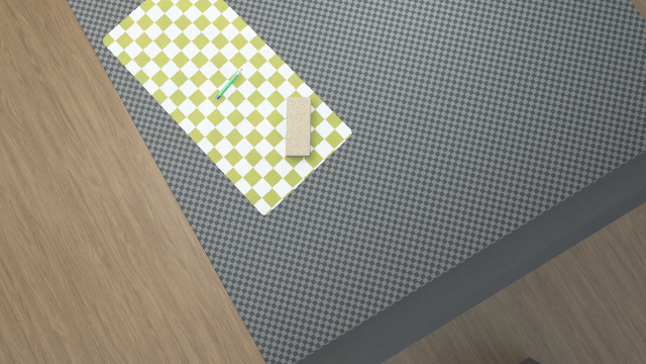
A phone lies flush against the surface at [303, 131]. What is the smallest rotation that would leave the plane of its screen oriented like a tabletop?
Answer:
approximately 0 degrees
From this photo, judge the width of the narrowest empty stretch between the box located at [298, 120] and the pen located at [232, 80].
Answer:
approximately 0.13 m
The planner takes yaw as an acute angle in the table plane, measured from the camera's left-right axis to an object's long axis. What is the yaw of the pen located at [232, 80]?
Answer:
approximately 51 degrees
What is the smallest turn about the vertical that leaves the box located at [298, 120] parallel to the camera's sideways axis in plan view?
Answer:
approximately 89 degrees
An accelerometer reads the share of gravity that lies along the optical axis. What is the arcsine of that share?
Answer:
approximately 83 degrees
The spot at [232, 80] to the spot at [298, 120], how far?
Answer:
approximately 0.18 m
